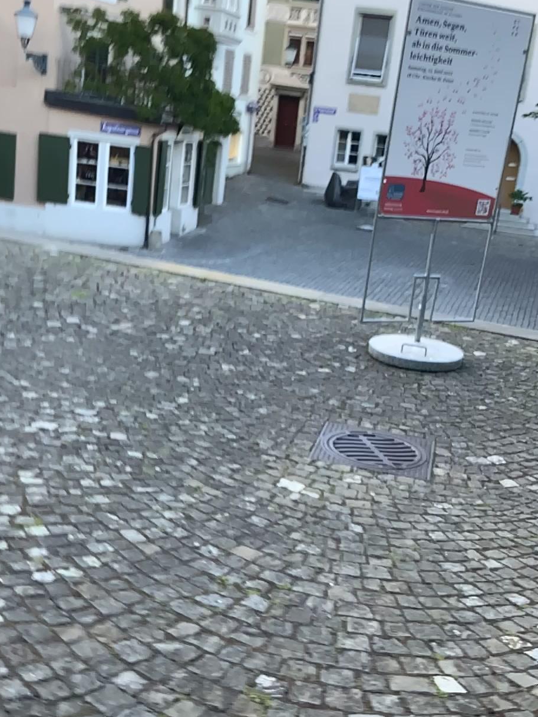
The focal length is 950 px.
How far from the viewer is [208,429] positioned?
4.45 m

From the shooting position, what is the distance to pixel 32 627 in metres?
2.47

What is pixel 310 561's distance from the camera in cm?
317

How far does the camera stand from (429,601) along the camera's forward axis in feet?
9.76

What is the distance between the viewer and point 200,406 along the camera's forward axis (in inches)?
188

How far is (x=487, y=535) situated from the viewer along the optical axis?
361cm

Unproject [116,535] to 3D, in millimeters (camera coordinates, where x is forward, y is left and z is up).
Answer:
(3135, 502, -581)

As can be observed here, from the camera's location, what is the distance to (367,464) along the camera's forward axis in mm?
4281

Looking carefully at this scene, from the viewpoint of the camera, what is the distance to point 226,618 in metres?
2.68

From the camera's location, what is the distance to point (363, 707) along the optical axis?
2317mm
